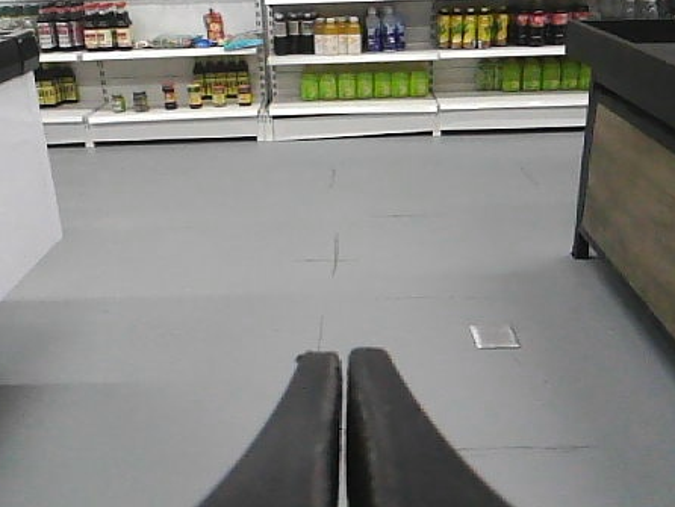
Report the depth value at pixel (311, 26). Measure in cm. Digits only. 392.3
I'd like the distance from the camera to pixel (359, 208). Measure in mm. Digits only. 3004
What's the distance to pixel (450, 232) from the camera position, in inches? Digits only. 107.8
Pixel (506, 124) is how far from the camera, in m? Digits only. 3.942
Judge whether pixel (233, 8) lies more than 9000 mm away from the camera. No.
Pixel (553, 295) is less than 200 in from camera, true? Yes.
